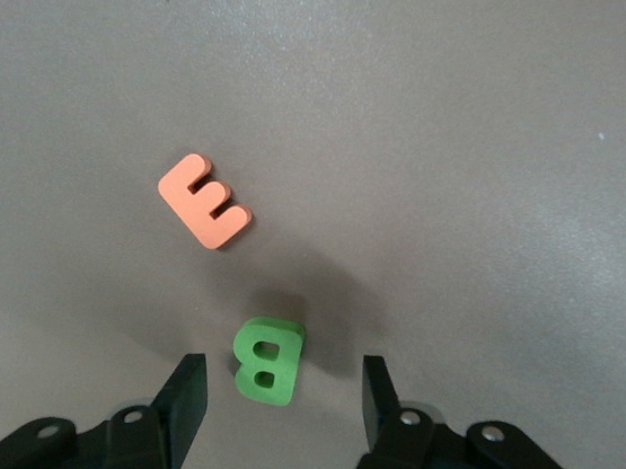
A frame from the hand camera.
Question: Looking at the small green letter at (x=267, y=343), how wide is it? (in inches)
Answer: Around 1 inch.

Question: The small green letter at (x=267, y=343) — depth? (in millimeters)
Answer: Around 167 millimeters.

